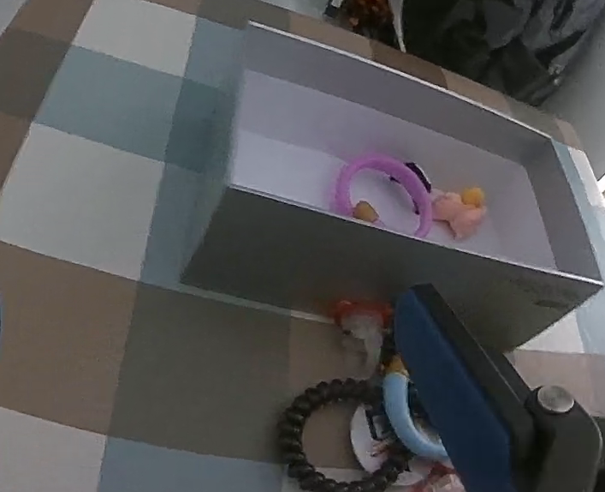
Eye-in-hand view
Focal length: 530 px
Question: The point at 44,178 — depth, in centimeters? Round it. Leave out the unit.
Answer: 20

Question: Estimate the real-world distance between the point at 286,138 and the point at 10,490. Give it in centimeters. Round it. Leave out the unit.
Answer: 21

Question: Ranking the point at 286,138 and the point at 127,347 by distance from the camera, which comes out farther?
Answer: point at 286,138

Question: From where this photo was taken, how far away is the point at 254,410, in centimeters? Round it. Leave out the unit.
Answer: 19

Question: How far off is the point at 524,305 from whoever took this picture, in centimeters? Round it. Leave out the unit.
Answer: 22

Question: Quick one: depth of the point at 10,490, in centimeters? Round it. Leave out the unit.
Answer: 14

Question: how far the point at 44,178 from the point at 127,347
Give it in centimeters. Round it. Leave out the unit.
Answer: 8

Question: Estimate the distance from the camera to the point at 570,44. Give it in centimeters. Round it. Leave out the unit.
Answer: 51

